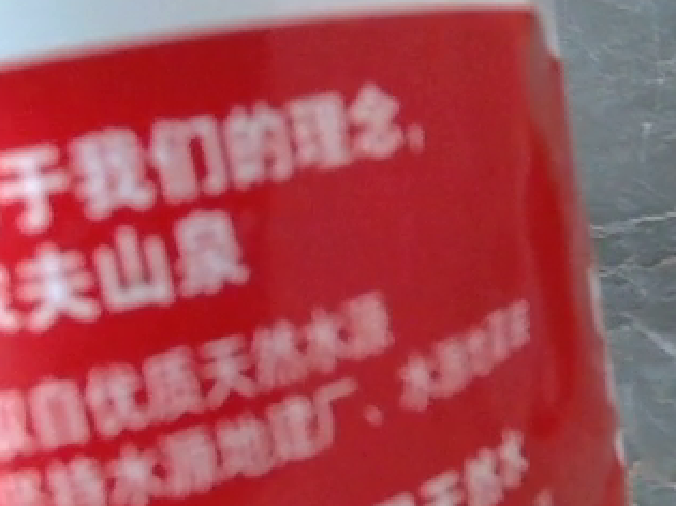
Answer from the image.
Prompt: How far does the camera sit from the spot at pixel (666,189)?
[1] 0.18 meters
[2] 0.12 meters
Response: 1

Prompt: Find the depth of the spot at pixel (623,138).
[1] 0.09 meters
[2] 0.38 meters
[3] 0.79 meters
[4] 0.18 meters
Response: 4

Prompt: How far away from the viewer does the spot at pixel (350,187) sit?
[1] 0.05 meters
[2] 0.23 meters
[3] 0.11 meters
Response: 1

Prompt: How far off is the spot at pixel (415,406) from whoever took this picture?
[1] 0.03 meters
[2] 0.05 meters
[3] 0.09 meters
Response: 2

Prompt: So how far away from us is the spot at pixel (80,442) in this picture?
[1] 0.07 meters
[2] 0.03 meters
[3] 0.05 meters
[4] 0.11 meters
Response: 3

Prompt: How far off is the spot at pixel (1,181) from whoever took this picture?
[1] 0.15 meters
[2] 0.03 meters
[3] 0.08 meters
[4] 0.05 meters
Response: 4

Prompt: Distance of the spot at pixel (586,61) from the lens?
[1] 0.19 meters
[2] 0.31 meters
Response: 1

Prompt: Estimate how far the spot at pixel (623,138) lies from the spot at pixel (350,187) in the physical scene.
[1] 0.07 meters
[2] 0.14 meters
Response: 2

